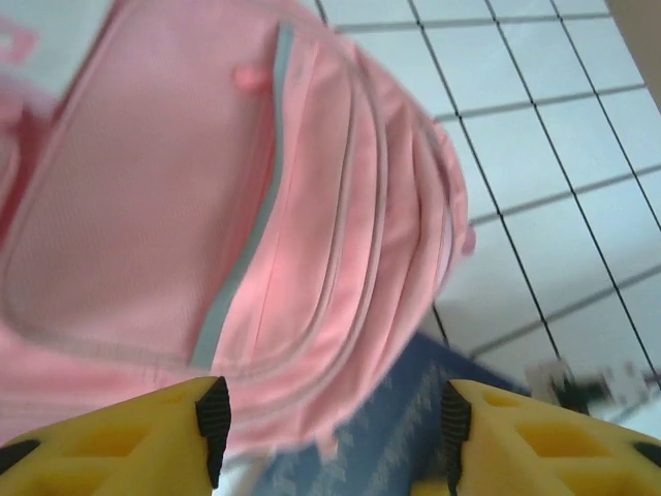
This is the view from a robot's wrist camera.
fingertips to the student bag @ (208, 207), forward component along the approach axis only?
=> 127 mm
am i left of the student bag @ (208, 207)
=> no
